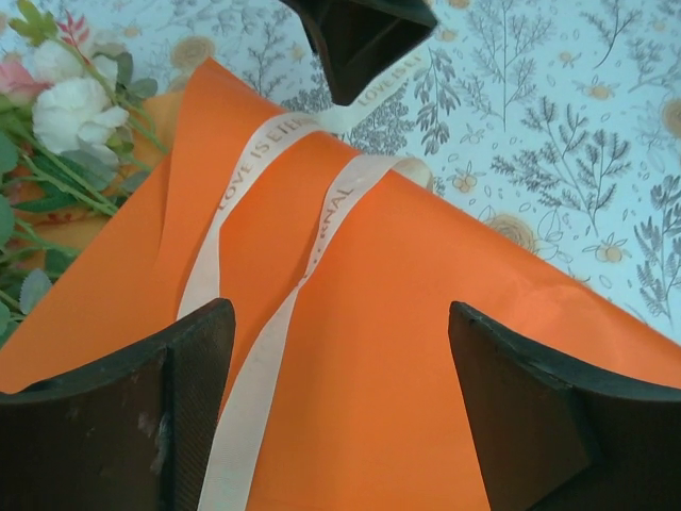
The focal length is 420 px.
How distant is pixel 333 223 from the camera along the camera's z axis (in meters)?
0.236

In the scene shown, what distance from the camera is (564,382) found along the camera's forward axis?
0.246 ft

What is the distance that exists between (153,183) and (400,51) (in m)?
0.183

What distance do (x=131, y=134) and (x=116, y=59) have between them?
6.0 cm

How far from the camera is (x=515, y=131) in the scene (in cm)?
31.9

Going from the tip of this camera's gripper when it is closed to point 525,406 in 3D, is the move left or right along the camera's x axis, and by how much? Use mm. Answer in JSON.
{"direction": "right", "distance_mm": 38}

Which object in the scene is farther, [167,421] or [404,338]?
[404,338]

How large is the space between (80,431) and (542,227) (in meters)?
0.295

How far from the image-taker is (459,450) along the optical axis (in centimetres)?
21.0

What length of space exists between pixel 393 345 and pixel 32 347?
0.198 metres

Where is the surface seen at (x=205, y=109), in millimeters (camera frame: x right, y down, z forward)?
(-86, -97, 272)

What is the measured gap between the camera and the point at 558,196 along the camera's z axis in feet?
0.976

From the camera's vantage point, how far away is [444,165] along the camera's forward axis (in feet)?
1.019

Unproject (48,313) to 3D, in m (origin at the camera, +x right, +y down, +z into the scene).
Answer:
(-0.164, 0.033, 0.235)

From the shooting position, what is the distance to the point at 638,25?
13.84 inches

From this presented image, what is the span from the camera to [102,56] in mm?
310

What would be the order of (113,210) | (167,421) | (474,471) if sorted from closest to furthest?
(167,421) < (474,471) < (113,210)

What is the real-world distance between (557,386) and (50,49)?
37.9cm

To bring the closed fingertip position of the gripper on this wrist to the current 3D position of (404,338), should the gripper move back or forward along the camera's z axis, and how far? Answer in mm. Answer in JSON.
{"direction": "forward", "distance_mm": 84}

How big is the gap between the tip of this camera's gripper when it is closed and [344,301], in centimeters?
9.2

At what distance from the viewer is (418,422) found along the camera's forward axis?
216mm

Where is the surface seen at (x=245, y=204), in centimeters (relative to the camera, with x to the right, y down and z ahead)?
(-5.7, -3.2, 26.0)

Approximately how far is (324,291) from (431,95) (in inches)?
7.67

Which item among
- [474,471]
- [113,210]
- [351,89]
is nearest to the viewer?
[474,471]

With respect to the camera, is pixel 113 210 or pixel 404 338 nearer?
pixel 404 338

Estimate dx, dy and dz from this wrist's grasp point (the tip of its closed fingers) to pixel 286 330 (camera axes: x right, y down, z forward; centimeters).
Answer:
(-2.9, 2.2, 8.3)

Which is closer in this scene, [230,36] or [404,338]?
[404,338]
